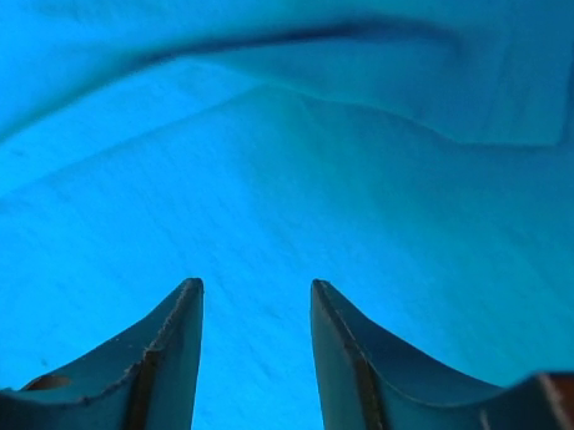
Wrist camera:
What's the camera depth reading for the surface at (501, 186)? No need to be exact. about 152 millimeters
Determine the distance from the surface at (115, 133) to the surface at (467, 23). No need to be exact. about 135 millimeters
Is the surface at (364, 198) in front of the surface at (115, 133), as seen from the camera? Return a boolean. true
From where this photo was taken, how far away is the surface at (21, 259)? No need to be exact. about 266 millimeters
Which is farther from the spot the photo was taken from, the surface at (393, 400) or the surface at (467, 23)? the surface at (467, 23)
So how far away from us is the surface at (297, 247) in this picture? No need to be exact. about 190 millimeters
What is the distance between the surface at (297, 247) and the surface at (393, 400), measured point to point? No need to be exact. about 128 millimeters
